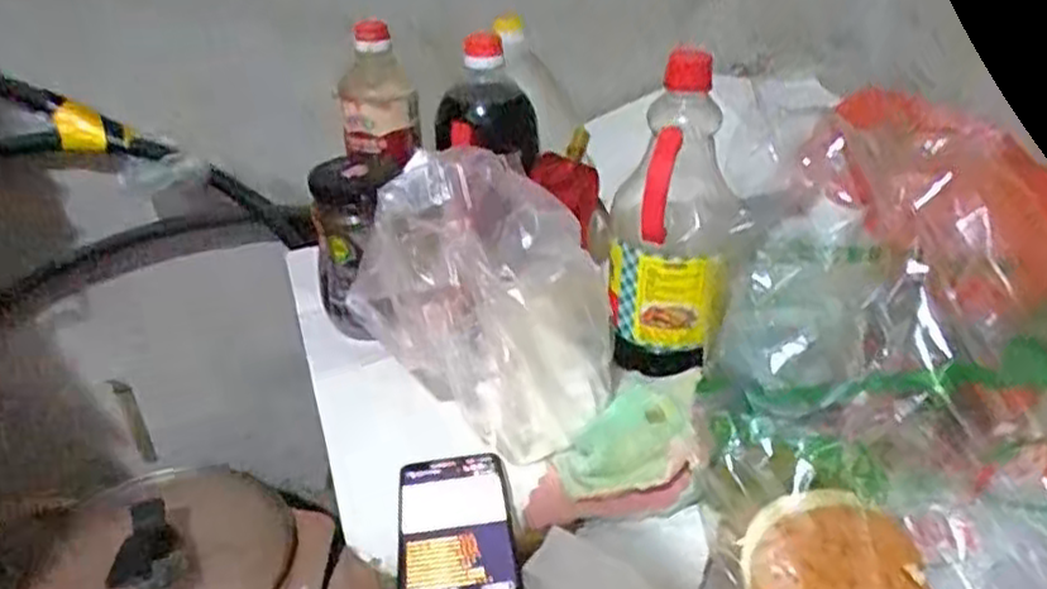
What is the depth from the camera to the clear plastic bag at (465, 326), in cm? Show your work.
Opposite edges: (384, 185), (604, 407)
True size parallel to the image plane ≈ 21.1 cm
Size in pixels = √((604 - 384)² + (407 - 185)²) = 313 px
Focal length ≈ 820 px
Depth = focal length × true size / size in pixels = 820 × 21.1 / 313 = 55.3 cm
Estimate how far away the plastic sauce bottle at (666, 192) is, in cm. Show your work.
Opposite edges: (703, 49), (645, 377)
True size parallel to the image plane ≈ 25.7 cm
Size in pixels = √((703 - 645)² + (377 - 49)²) = 333 px
Depth = focal length × true size / size in pixels = 820 × 25.7 / 333 = 63.3 cm
